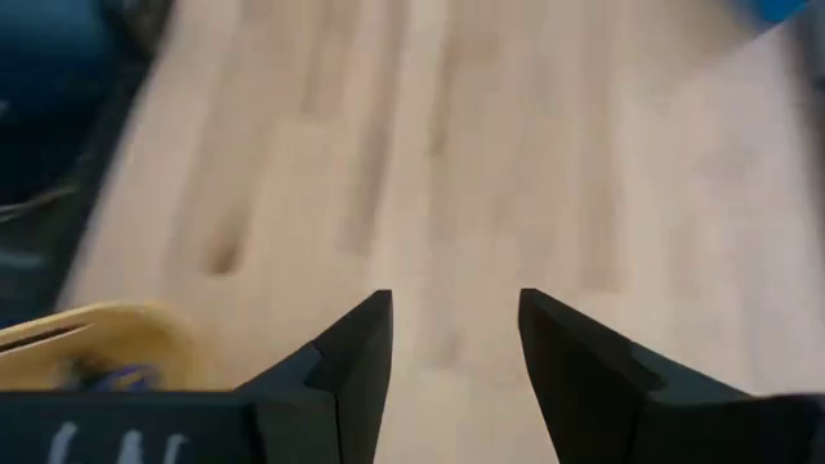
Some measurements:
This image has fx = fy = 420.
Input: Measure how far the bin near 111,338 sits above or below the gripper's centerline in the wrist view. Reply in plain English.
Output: 8 centimetres down relative to the gripper axis.
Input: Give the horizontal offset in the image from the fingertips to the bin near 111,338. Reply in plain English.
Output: 18 centimetres to the left to line up with the bin near 111,338.
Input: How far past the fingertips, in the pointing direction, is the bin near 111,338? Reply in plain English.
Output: About 10 centimetres along the axis.
